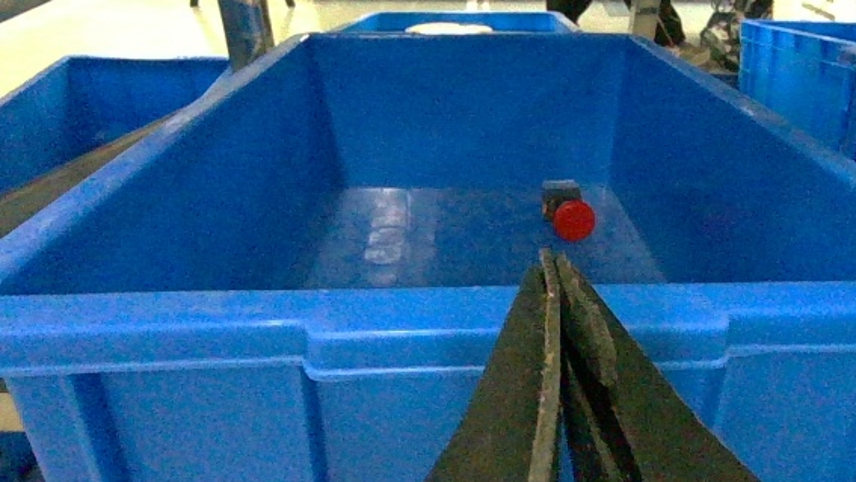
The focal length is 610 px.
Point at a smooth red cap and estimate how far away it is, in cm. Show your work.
Pixel: (575, 218)
Endpoints: (560, 235), (589, 205)
Apparent size = sqrt((589 - 560)**2 + (235 - 205)**2) = 42 px
True size ~ 3.8 cm
Depth = focal length * true size / apparent size = 610 * 3.8 / 42 = 55.2 cm
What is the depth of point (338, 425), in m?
0.189
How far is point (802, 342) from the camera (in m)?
0.182
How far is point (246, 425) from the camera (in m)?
0.187
